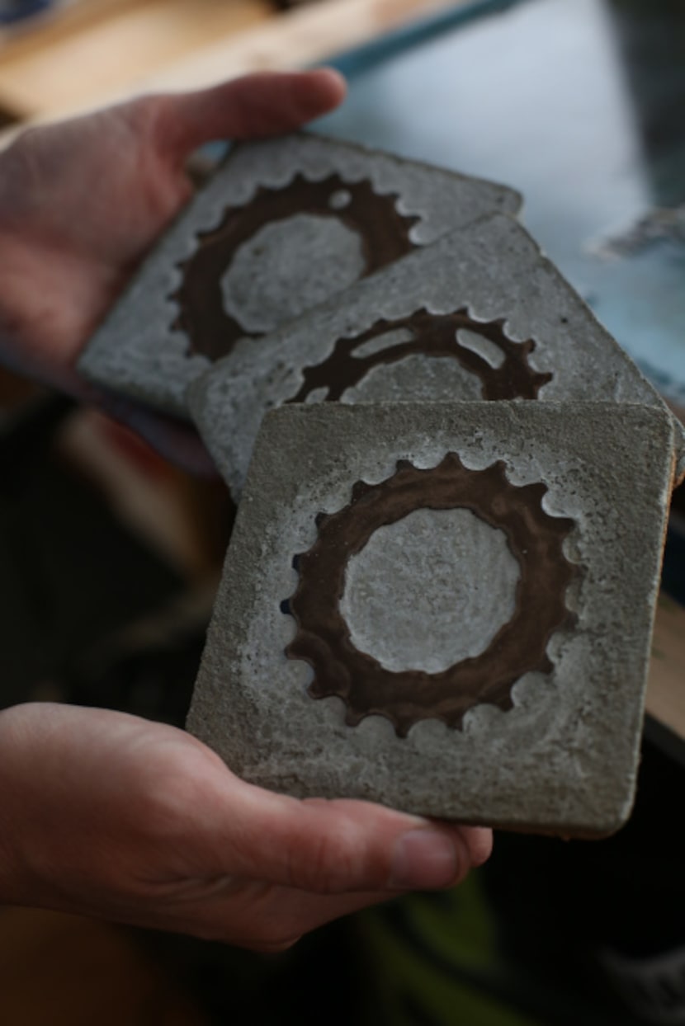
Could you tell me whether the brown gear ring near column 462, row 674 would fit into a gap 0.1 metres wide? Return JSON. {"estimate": true}
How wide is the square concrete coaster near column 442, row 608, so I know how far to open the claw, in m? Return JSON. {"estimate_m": 0.110}
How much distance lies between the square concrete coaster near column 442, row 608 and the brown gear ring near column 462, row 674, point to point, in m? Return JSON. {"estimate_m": 0.018}
